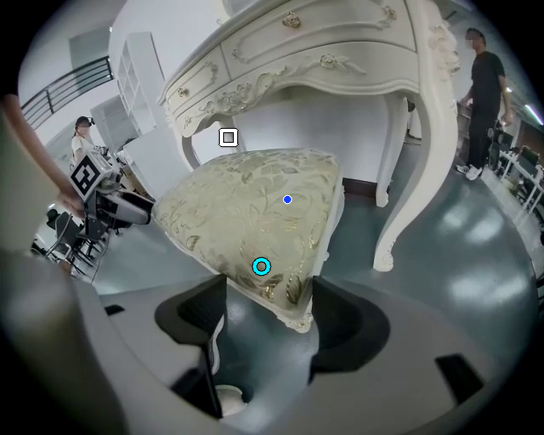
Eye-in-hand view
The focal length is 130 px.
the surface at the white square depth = 753 mm
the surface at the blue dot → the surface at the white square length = 874 mm
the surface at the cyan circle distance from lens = 84 mm
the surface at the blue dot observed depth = 110 mm
